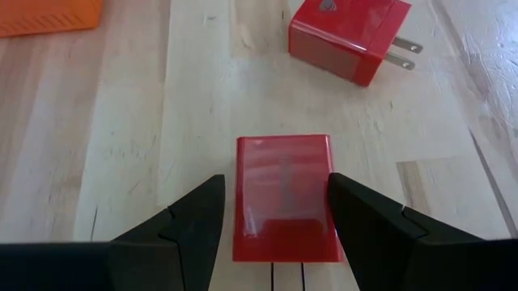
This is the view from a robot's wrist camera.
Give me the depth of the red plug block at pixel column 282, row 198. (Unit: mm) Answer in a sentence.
The red plug block at pixel column 282, row 198 appears at a camera distance of 121 millimeters.
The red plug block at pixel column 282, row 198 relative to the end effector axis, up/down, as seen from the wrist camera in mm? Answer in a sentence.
Viewed through the wrist-mounted camera, the red plug block at pixel column 282, row 198 is displaced vertically from the gripper's boresight by 9 millimeters down.
